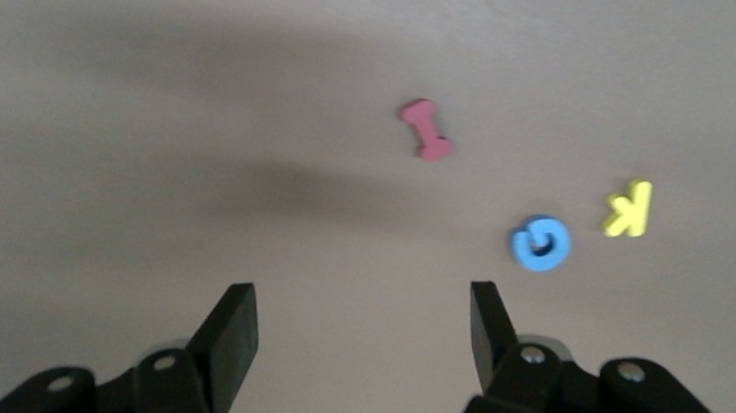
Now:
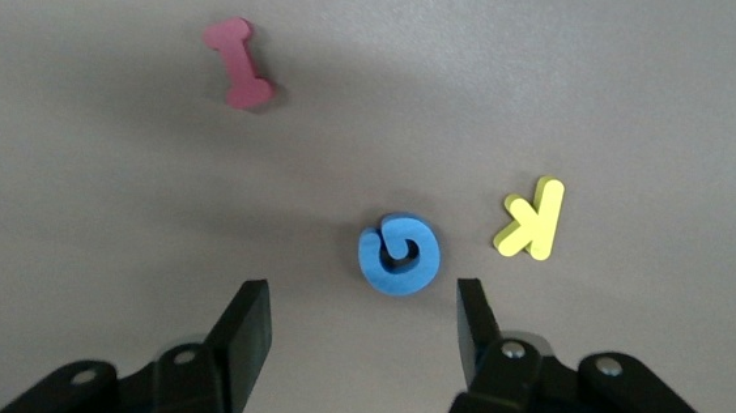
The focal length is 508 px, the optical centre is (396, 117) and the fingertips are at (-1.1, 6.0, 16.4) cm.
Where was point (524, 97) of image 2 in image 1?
[616, 124]
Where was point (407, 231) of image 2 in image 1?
[545, 227]
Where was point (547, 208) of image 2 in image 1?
[640, 200]
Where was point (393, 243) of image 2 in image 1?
[536, 236]
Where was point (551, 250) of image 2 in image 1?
[645, 229]
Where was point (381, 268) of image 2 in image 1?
[530, 254]
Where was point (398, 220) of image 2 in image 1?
[538, 220]
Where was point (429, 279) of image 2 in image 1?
[563, 257]
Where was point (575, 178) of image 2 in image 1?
[657, 177]
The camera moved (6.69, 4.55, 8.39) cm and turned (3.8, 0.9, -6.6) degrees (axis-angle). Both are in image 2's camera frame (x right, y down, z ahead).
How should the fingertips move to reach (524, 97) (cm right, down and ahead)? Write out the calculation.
In image 1: (616, 124)
Lens distortion: small
Corrected for the turn = (616, 124) rotated by (-3.8, -0.9, 6.6) degrees = (603, 182)
Shift in y = 182 - 97 = 85 px
Pixels from centre = 182 - 117 = 65 px
Depth = (focal length * move down - pixels from centre * move ahead) / shift = (508 * 4.55 - 65 * 8.39) / 85 = (2311.4 - 545.35) / 85 = 1766.05 / 85 = 20.8 cm
Right of the camera = (x - centre x) * depth / focal length = (524 - 396) * 20.8 / 508 = 5.2 cm
Down from the camera = (y - centre y) * depth / focal length = (97 - 117) * 20.8 / 508 = -0.8 cm
From the fingertips = (right, down, depth) - fingertips = (5.2, -0.8, 20.8) - (-1.1, 6.0, 16.4) = (6.3, -6.8, 4.4) cm
Would the fingertips close on that exact spot? no
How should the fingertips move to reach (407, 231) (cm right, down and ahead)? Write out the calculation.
In image 1: (545, 227)
Lens distortion: small
Corrected for the turn = (545, 227) rotated by (-3.8, -0.9, 6.6) degrees = (523, 279)
Shift in x = 523 - 407 = 116 px
Pixels from centre = 523 - 396 = 127 px
Depth = (focal length * move right - pixels from centre * move ahead) / shift = (508 * 6.69 - 127 * 8.39) / 116 = (3398.52 - 1065.53) / 116 = 2332.99 / 116 = 20.1 cm
Right of the camera = (x - centre x) * depth / focal length = (407 - 396) * 20.1 / 508 = 0.4 cm
Down from the camera = (y - centre y) * depth / focal length = (231 - 117) * 20.1 / 508 = 4.5 cm
From the fingertips = (right, down, depth) - fingertips = (0.4, 4.5, 20.1) - (-1.1, 6.0, 16.4) = (1.5, -1.5, 3.7) cm
Would the fingertips close on that exact spot? no
